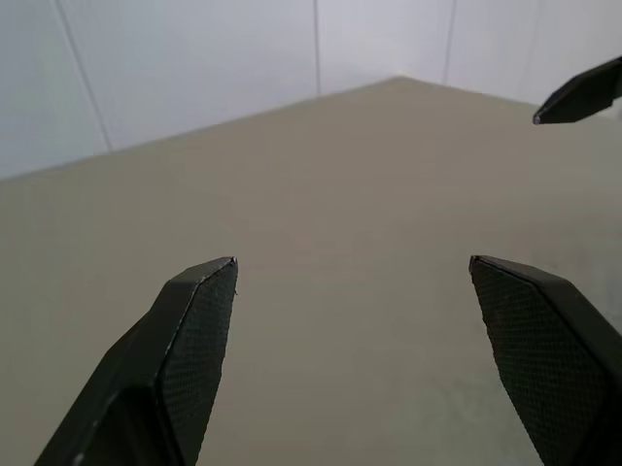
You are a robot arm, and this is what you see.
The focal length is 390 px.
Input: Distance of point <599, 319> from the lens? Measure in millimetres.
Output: Its depth is about 66 mm.
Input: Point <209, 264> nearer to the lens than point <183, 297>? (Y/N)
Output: N
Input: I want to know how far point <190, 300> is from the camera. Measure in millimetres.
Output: 72 mm or so.
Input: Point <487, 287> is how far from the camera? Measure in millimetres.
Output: It's roughly 95 mm from the lens.
